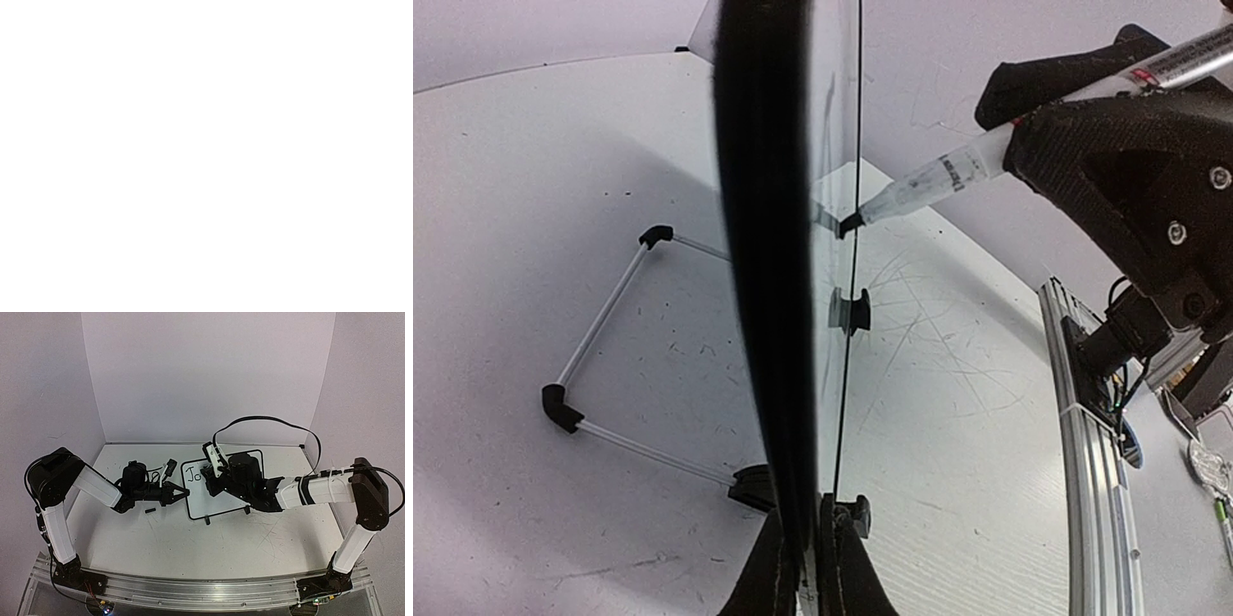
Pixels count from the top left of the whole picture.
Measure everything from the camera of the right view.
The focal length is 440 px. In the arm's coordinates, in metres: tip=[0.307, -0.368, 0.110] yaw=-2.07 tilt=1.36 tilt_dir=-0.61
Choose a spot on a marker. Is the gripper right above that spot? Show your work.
Marker: at (951, 173)
Going straight down, the gripper lands at: (696, 594)
Offset right in the picture: about -0.004 m
Offset up in the picture: about 0.045 m
Picture right, in the arm's axes = (cos(yaw), sin(yaw)) = (cos(-2.07), sin(-2.07)) = (-0.479, -0.878)
Picture up, in the arm's axes = (-sin(yaw), cos(yaw)) = (0.878, -0.479)
Move = offset right * picture right + offset up * picture up = -0.004 * (-0.479, -0.878) + 0.045 * (0.878, -0.479) = (0.041, -0.018) m
Goal = tip + move = (0.307, -0.368) + (0.041, -0.018) = (0.348, -0.386) m
Distance to move = sqrt(0.041^2 + (-0.018)^2) = 0.045 m
Lined up (within 0.02 m)? 0.045 >= 0.02, so no
